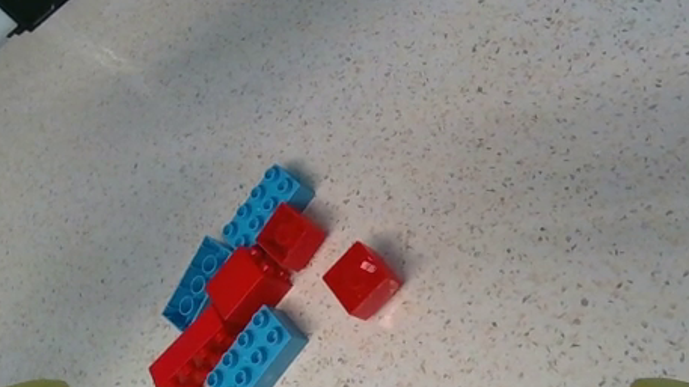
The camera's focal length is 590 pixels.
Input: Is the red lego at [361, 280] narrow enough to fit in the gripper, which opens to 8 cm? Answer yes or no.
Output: Yes
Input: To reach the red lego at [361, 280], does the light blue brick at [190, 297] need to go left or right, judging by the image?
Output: Right
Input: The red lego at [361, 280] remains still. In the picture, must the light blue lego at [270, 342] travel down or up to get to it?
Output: Up
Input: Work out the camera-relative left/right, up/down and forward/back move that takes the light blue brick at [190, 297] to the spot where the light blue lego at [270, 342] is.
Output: Right: 6.1 cm, down: 1.8 cm, back: 5.1 cm
